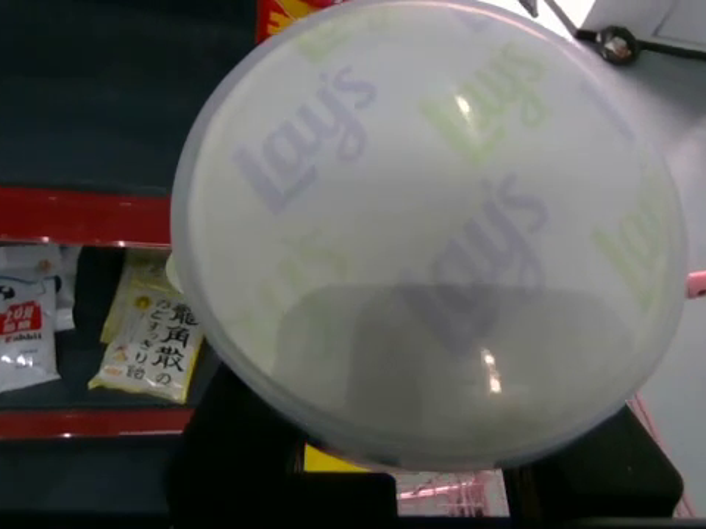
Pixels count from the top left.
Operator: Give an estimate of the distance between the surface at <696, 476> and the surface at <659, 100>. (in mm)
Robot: 2203 millimetres.
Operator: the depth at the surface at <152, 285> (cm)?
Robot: 71 centimetres.
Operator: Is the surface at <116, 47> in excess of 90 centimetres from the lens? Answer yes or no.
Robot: No.
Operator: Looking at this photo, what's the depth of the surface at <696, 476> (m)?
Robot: 1.34 metres.
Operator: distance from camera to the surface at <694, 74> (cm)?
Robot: 310 centimetres.
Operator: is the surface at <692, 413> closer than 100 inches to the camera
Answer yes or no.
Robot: Yes.
